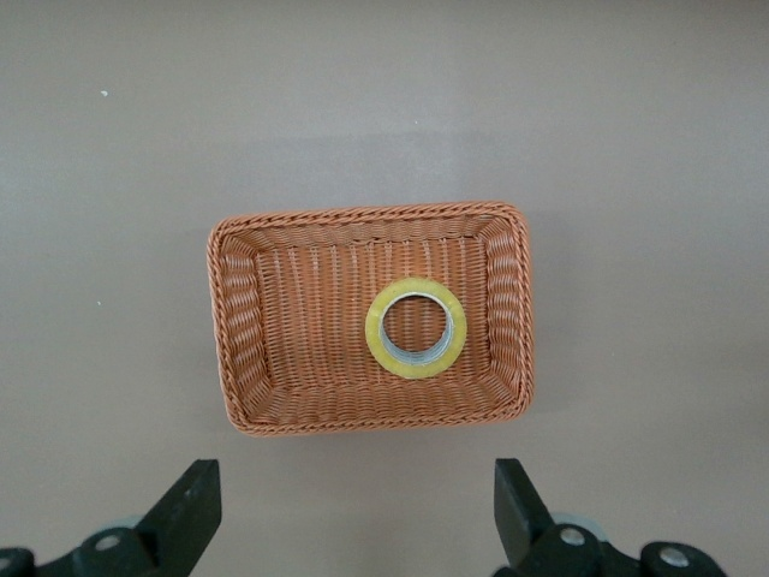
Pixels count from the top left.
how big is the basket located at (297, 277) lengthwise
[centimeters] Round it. Roughly 34 cm.
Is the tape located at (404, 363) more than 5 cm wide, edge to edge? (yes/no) Yes.
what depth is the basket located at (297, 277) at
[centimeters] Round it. Roughly 55 cm.
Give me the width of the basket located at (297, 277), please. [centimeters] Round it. Roughly 24 cm.
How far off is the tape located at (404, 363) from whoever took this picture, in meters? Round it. Roughly 0.51 m.
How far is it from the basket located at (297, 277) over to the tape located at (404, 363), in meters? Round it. Roughly 0.16 m.
